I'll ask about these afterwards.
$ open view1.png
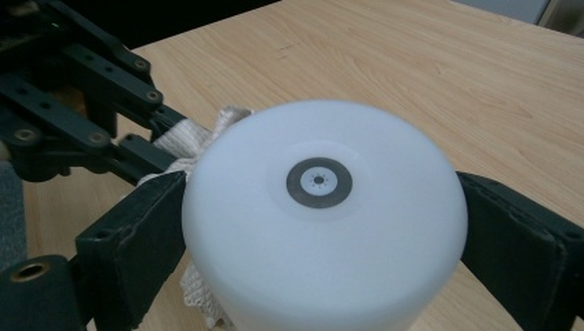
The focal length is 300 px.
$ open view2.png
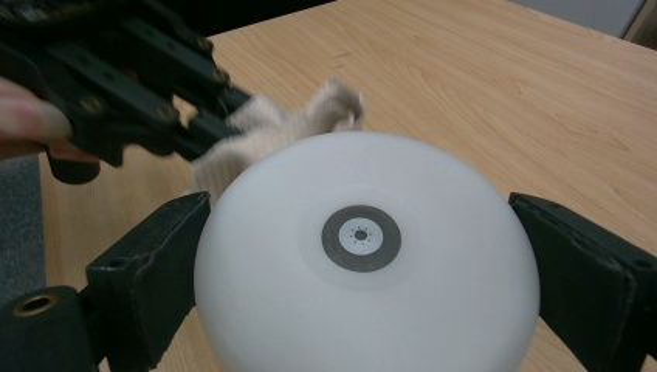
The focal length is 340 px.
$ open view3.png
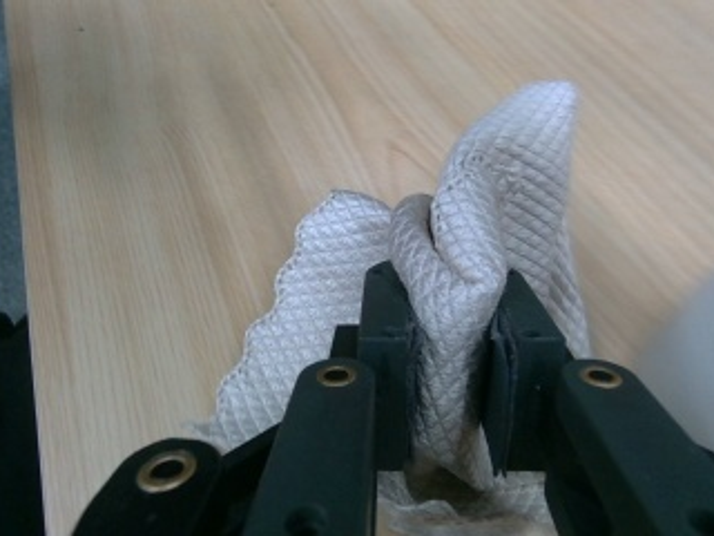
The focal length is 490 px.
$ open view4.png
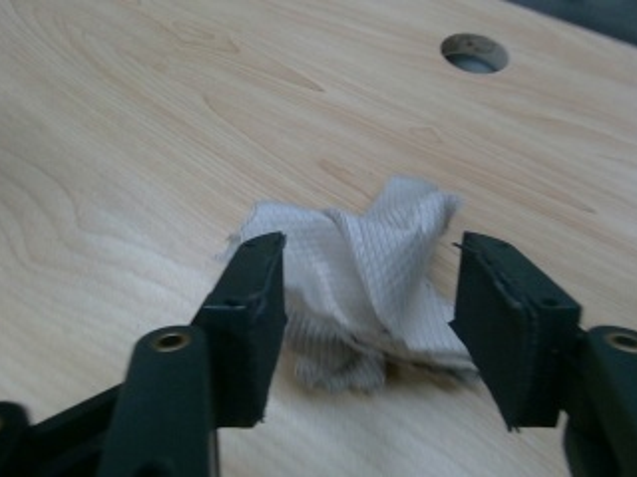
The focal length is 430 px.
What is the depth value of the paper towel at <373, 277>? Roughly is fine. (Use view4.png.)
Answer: Measured from the camera, the paper towel at <373, 277> is 0.15 m away.
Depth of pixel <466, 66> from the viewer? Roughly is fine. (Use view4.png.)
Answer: Relative to the camera, pixel <466, 66> sits at a depth of 0.29 m.
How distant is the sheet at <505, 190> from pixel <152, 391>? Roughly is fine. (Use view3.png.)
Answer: The vector from pixel <152, 391> to the sheet at <505, 190> has a length of 0.11 m.
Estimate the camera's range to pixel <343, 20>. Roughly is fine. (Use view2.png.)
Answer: The z-distance from the camera to pixel <343, 20> is 0.46 m.
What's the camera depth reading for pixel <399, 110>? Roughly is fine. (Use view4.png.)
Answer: The depth at pixel <399, 110> is 0.26 m.
